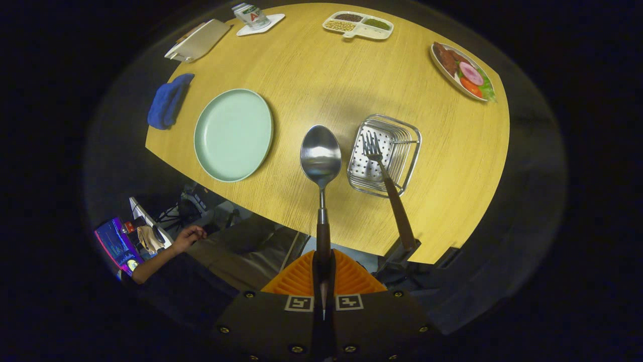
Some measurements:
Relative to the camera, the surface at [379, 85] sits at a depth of 24 centimeters.
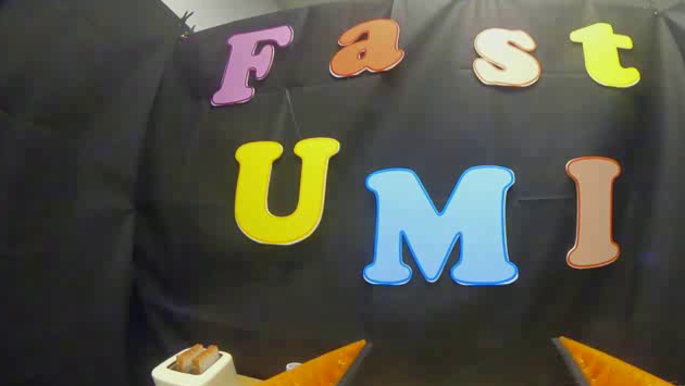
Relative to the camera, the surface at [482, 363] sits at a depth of 46 centimeters.
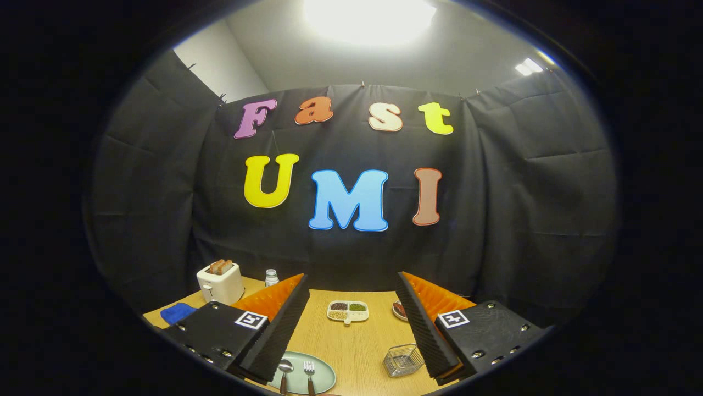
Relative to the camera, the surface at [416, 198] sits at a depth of 54 centimeters.
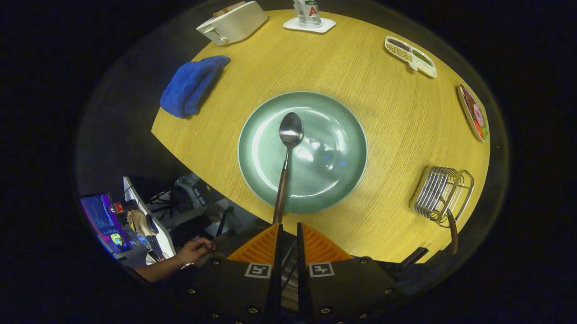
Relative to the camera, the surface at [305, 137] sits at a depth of 23 centimeters.
